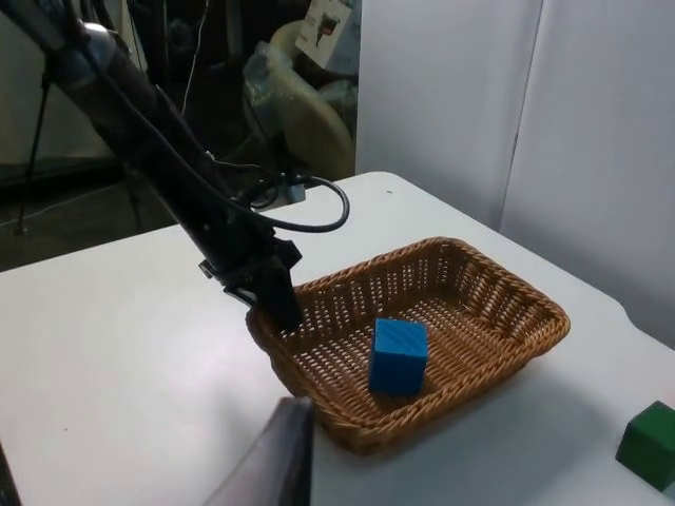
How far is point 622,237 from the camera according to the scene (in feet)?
2.88

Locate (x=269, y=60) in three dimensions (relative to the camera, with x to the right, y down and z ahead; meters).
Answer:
(-0.216, -0.685, 2.094)

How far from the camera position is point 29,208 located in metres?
2.63

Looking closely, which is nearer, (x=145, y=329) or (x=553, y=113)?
(x=145, y=329)

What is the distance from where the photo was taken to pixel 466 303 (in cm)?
77.9

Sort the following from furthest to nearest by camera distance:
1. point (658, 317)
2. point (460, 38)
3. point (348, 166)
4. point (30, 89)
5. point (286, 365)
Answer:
point (30, 89), point (348, 166), point (460, 38), point (658, 317), point (286, 365)

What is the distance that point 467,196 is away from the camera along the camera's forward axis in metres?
1.13

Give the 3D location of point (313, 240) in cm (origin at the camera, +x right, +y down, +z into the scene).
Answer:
(-3.2, -4.4, 92.3)

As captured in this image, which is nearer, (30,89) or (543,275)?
(543,275)

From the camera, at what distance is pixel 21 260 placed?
2309 millimetres

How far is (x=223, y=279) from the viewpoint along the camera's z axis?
617 mm

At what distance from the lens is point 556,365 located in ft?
2.34

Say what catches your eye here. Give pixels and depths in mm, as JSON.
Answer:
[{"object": "blue cube", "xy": [399, 356], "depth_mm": 616}, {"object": "green cube", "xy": [652, 445], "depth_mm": 576}]

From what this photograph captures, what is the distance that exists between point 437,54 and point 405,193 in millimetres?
238

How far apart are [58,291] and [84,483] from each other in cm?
31.0

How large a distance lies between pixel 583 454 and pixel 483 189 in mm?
569

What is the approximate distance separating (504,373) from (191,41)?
2251 millimetres

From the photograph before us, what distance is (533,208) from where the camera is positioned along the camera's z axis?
1002mm
